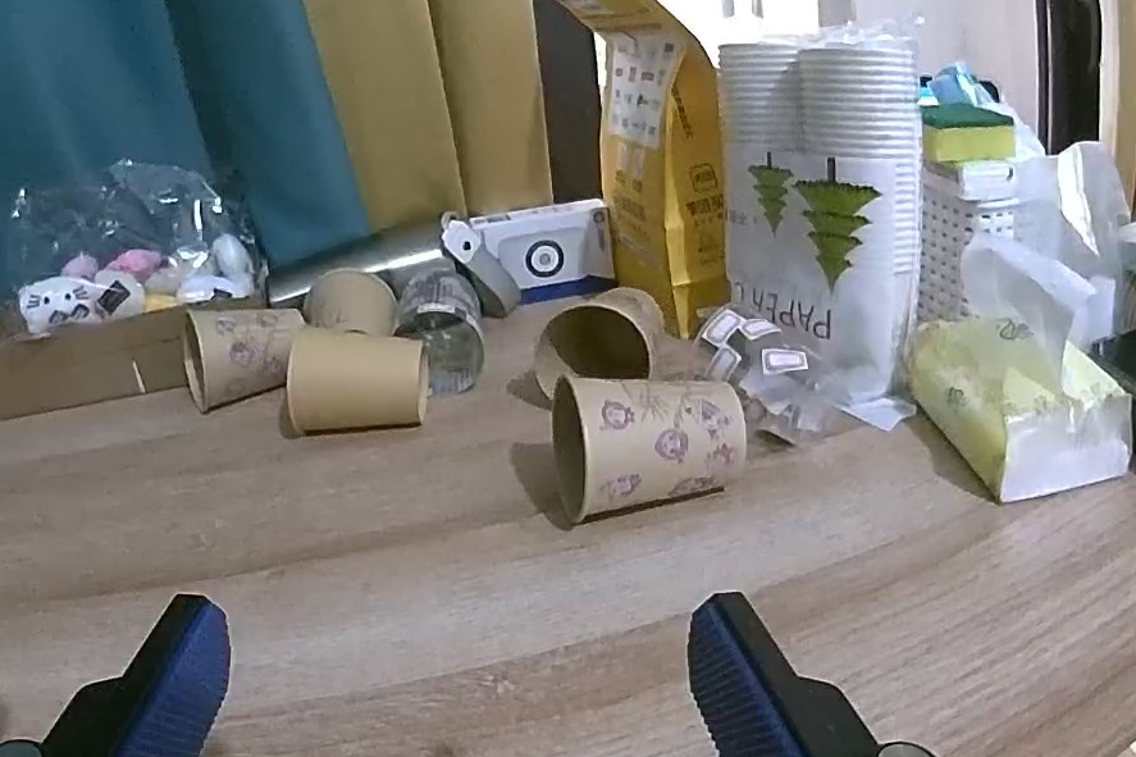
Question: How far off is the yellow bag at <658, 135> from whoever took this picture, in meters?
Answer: 0.516 m

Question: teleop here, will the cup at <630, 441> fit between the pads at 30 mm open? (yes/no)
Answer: no

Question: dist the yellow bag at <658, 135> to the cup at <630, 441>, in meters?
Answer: 0.269 m

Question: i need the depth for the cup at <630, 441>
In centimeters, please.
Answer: 35.0 cm

